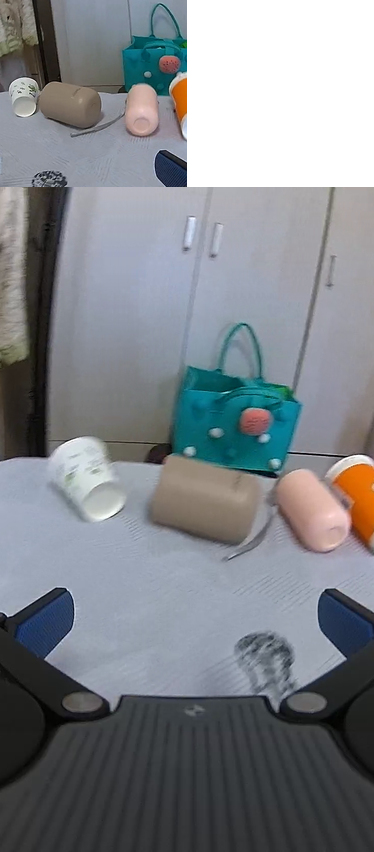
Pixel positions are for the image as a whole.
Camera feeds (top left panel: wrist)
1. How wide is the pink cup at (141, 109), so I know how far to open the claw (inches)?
~2 in.
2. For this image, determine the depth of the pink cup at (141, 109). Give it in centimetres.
~39 cm.
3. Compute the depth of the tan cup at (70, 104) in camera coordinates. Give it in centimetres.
~43 cm.
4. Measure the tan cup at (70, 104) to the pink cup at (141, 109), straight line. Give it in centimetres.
~13 cm.
